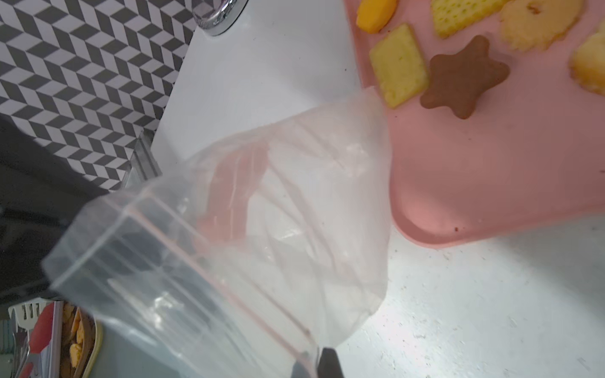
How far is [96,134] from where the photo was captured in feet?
1.74

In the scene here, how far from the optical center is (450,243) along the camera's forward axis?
0.18 metres

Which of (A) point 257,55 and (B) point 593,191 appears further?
(A) point 257,55

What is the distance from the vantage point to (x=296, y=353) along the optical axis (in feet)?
0.20

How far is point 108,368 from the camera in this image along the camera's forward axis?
0.47 m

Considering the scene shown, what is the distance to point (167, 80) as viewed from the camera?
546mm

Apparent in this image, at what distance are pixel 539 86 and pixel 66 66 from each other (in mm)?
599

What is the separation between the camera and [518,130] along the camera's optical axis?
0.17 m

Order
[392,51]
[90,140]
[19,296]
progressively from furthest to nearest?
[90,140], [392,51], [19,296]

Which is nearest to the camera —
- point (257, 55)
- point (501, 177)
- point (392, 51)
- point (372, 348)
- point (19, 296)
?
point (19, 296)

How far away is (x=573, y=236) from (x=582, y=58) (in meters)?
0.09

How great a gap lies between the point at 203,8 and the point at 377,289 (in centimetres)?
44.6

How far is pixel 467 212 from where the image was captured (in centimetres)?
18.2

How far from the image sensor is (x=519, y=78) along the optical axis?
17.9 centimetres

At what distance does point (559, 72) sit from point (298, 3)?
0.820ft

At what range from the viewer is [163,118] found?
19.26 inches

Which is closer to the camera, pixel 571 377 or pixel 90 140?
pixel 571 377

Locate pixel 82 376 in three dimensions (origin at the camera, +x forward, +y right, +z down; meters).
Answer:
(0.516, -0.419, 0.333)

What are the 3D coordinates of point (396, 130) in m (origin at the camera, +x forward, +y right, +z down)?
(0.223, 0.072, -0.041)

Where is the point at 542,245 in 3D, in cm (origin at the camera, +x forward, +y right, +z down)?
(15.9, 13.2, 3.0)

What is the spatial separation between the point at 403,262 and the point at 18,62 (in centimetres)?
58.4

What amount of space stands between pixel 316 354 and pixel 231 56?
15.65 inches

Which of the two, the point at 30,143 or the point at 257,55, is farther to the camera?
the point at 257,55
